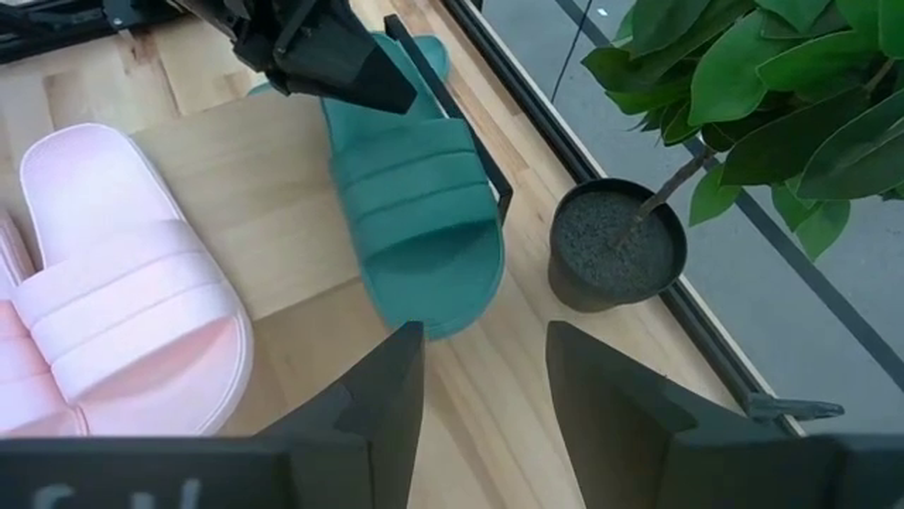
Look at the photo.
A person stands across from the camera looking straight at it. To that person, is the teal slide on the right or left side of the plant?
Right
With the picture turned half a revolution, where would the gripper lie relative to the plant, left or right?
Right
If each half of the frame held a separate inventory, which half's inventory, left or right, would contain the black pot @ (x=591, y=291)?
Right
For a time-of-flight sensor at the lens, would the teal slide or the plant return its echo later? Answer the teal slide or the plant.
The teal slide
